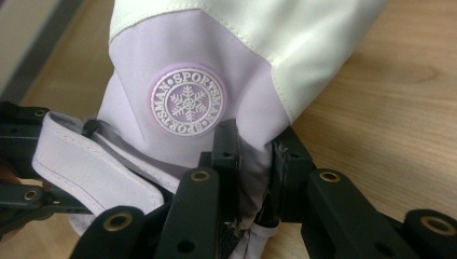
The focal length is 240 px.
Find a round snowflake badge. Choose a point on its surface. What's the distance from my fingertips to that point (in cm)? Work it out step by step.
Where the fingertips would meet: pixel (246, 142), depth ≈ 11.2 cm
Round snowflake badge: pixel (188, 100), depth ≈ 8.8 cm
Ahead = object depth - fingertip depth = 8.8 - 11.2 = -2.4 cm
Right of the fingertips ≈ -2.4 cm
Down from the fingertips ≈ -1.7 cm
Total distance = √(ahead² + right² + down²) = √((-2.4)² + (-2.4)² + (-1.7)²) = 3.8 cm
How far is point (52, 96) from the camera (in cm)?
20.8
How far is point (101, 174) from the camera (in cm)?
9.6
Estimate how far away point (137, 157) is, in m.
0.100
